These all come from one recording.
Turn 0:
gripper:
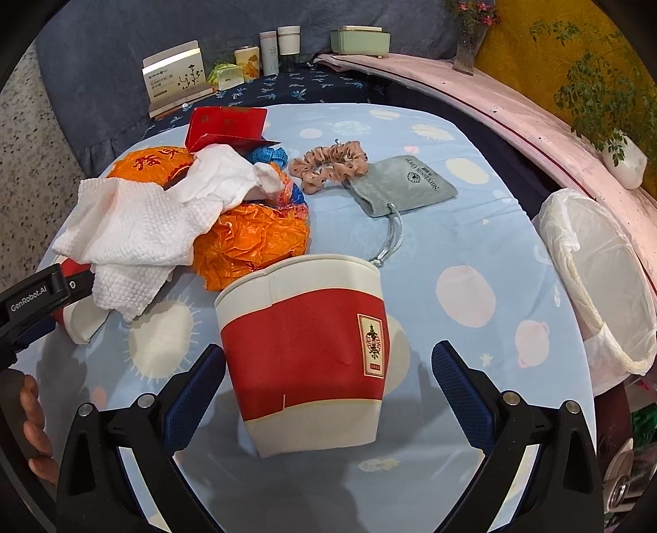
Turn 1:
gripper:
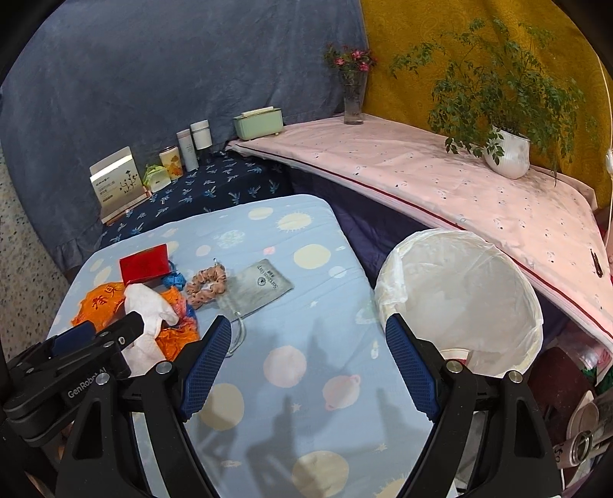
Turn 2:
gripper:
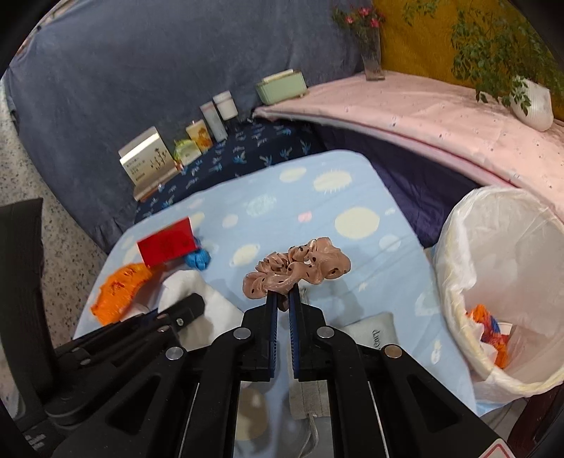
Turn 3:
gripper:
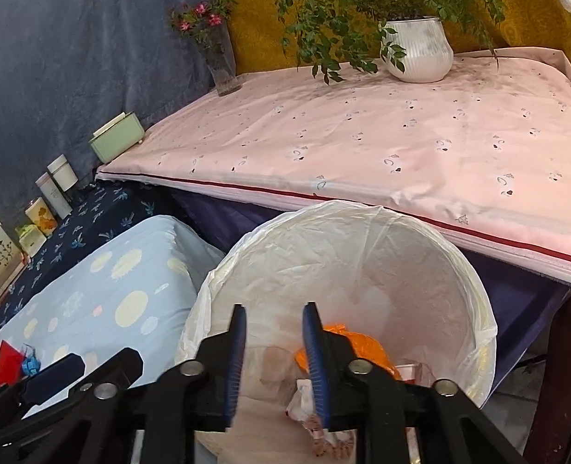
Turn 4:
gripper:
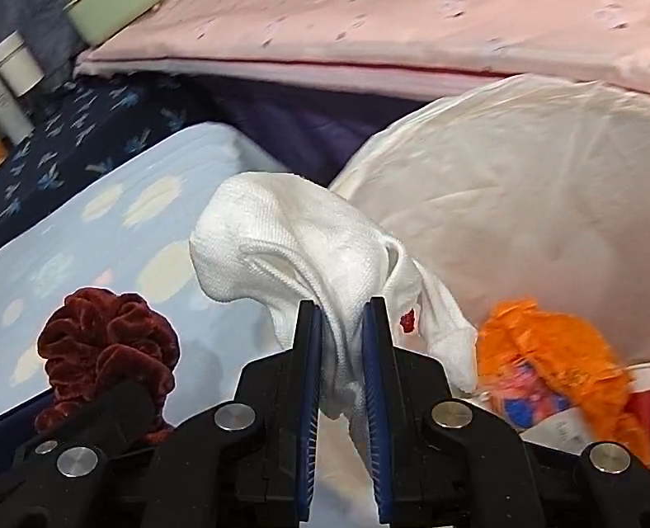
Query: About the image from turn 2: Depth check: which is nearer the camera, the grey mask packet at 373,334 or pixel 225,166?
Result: grey mask packet at 373,334
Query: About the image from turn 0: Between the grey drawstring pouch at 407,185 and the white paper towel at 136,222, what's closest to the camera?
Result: white paper towel
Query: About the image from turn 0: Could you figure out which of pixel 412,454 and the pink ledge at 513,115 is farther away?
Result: pink ledge at 513,115
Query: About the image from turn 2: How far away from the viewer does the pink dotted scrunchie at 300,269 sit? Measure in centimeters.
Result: 12.8
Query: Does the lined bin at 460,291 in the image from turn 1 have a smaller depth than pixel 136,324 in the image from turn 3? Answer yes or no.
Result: No.
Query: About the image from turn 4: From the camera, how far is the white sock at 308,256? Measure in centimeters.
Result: 13.0
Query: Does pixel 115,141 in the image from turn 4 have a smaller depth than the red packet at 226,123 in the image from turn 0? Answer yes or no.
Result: No.
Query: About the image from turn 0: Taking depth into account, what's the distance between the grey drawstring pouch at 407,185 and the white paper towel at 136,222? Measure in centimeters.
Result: 22.0
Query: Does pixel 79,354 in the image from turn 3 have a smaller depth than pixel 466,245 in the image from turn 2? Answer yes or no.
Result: No.
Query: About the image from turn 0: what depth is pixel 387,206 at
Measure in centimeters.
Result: 19.4
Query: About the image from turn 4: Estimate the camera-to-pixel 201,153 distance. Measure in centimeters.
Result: 44.6
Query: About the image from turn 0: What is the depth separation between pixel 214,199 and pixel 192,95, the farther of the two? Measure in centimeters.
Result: 38.5
